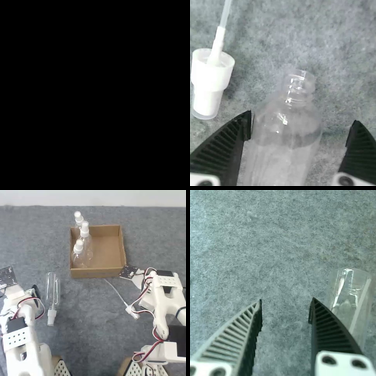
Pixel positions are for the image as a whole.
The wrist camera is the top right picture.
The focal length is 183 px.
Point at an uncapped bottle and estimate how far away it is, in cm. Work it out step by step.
Pixel: (288, 125)
Edge pixels: (253, 124), (320, 136)
Span in the image = √((320 − 253)² + (136 − 124)²) = 68 px
Real span ≈ 5.4 cm
Depth = focal length × real span ÷ span in the image = 183 × 5.4 ÷ 68 = 14.5 cm
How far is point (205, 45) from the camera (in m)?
0.117
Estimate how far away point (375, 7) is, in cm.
10.3
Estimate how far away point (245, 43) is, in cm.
11.6
